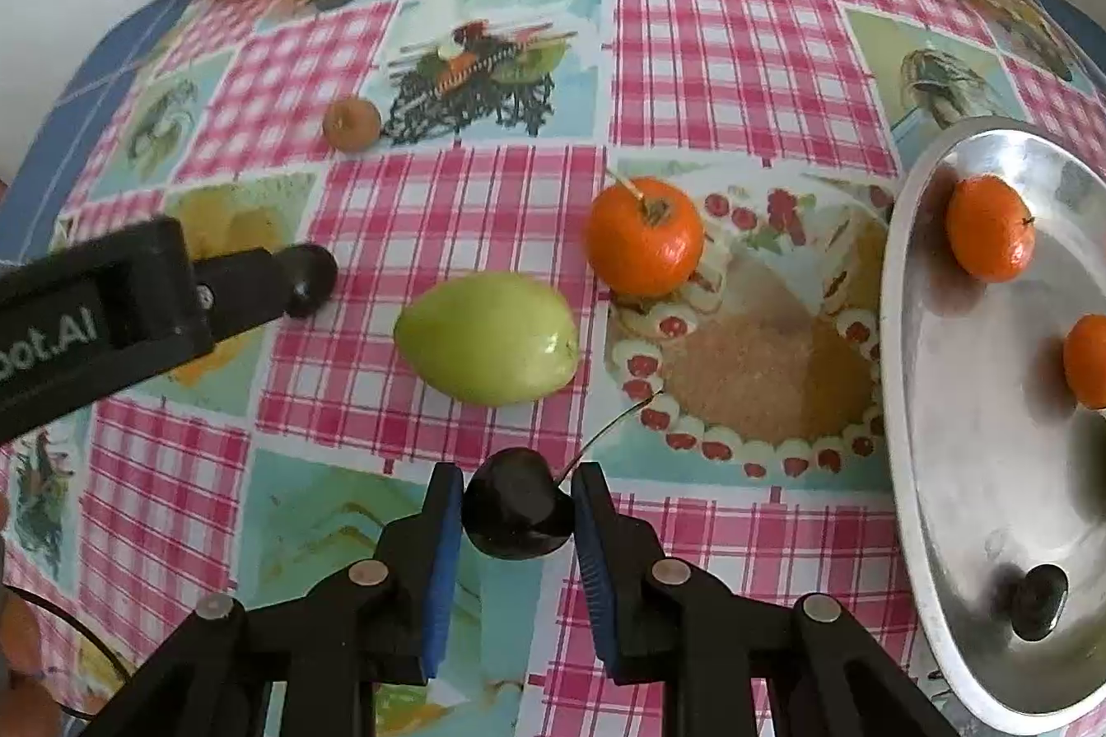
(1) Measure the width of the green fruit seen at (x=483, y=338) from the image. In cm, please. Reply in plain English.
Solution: 5.0 centimeters, roughly.
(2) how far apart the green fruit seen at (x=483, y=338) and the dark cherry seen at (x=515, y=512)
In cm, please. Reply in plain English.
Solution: Somewhere around 4.5 centimeters.
